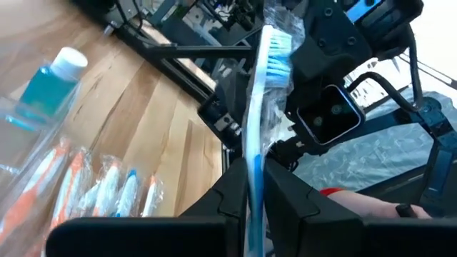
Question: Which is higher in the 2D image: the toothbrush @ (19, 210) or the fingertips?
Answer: the fingertips

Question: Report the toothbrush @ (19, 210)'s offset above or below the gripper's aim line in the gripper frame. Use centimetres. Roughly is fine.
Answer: down by 7

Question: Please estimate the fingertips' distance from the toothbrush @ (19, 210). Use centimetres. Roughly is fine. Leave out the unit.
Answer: 20

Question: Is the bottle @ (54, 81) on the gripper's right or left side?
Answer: left

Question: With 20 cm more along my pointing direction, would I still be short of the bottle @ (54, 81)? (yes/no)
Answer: no

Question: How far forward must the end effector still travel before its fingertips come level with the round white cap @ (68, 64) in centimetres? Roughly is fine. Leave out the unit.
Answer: 12

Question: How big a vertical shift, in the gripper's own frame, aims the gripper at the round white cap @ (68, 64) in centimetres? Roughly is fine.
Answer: up by 4

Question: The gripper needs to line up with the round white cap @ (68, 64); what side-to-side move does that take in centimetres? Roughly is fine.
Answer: left by 15

